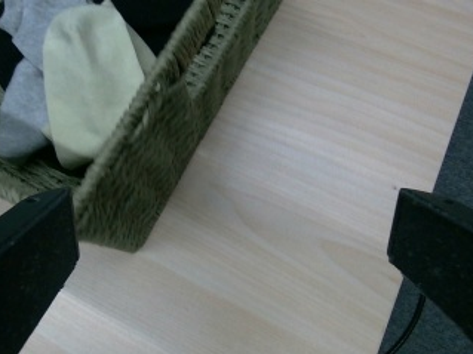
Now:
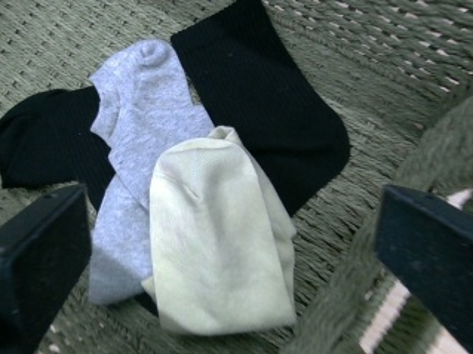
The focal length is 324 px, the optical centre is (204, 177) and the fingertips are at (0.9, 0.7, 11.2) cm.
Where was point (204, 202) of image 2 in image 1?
[80, 40]
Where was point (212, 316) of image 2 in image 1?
[96, 134]
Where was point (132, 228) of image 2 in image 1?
[34, 91]
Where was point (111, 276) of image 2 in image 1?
[18, 132]
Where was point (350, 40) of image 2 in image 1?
out of view
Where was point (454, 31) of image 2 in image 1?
out of view
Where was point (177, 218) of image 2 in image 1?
[62, 60]
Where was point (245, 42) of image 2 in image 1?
out of view
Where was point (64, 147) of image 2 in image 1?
out of view
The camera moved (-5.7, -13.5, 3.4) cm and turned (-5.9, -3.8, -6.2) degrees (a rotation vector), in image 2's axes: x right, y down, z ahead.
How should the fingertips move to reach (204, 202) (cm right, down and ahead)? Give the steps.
Match in image 1: (80, 40)
Lens distortion: small
With the camera's turn undone = (80, 40) rotated by (5.9, 3.8, 6.2) degrees = (116, -10)
Shift in y = -10 - 202 = -212 px
Pixels from centre = -10 - 177 = -187 px
Depth = (focal length · move down - pixels from centre · move ahead) / shift = (324 · (-13.5) - (-187) · 3.4) / (-212) = (-4374 - (-635.8)) / (-212) = -3738.2 / (-212) = 17.6 cm
Right of the camera = (x - centre x) · depth / focal length = (204 - 204) · 17.6 / 324 = 0.0 cm
Down from the camera = (y - centre y) · depth / focal length = (202 - 177) · 17.6 / 324 = 1.4 cm
Offset = (right, down, depth) - fingertips = (0.0, 1.4, 17.6) - (0.9, 0.7, 11.2) = (-0.9, 0.7, 6.4) cm
Is that point where the fingertips would close? no
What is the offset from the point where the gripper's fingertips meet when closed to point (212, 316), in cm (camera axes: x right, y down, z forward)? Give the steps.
Match in image 1: (96, 134)
Lens distortion: small
With the camera's turn undone = (96, 134) rotated by (5.9, 3.8, 6.2) degrees = (124, 90)
Shift in y = 90 - 316 = -226 px
Pixels from centre = 90 - 177 = -87 px
Depth = (focal length · move down - pixels from centre · move ahead) / shift = (324 · (-13.5) - (-87) · 3.4) / (-226) = (-4374 - (-295.8)) / (-226) = -4078.2 / (-226) = 18.0 cm
Right of the camera = (x - centre x) · depth / focal length = (212 - 204) · 18.0 / 324 = 0.4 cm
Down from the camera = (y - centre y) · depth / focal length = (316 - 177) · 18.0 / 324 = 7.7 cm
Offset = (right, down, depth) - fingertips = (0.4, 7.7, 18.0) - (0.9, 0.7, 11.2) = (-0.5, 7.0, 6.8) cm
Is that point where the fingertips would close? no
